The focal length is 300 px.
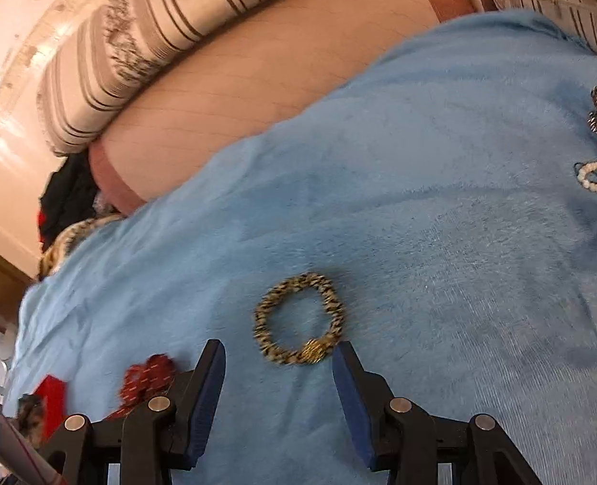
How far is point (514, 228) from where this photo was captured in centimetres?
14.3

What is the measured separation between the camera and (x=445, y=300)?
0.478 ft

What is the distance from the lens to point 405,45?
34.7 cm

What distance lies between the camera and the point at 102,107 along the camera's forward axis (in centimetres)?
37.2

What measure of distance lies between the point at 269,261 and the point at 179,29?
362mm

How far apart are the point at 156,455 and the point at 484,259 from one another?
175mm

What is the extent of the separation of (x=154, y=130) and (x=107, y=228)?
237mm

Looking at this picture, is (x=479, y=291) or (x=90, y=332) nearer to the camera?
(x=479, y=291)

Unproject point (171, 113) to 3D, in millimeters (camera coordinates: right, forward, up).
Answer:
(-205, 422, 219)

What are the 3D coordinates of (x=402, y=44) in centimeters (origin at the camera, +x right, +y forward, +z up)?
(16.1, 35.2, 30.2)

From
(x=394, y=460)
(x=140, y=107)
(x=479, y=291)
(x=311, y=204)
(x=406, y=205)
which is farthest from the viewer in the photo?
(x=140, y=107)

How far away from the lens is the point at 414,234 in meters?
0.178

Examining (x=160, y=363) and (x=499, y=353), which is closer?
(x=499, y=353)

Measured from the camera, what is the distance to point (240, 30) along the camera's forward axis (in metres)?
0.358

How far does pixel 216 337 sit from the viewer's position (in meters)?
0.204

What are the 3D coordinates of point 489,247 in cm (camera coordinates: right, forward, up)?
(11.3, 14.7, 0.0)

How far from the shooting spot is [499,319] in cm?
12.3

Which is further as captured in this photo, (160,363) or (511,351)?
(160,363)

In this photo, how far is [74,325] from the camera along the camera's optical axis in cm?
35.7

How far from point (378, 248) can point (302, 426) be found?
11.9 cm

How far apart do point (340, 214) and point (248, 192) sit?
11.6 centimetres

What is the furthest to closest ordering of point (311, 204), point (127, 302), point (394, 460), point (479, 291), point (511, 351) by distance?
point (127, 302) > point (311, 204) > point (479, 291) > point (511, 351) > point (394, 460)

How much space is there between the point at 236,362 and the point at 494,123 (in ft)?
0.910
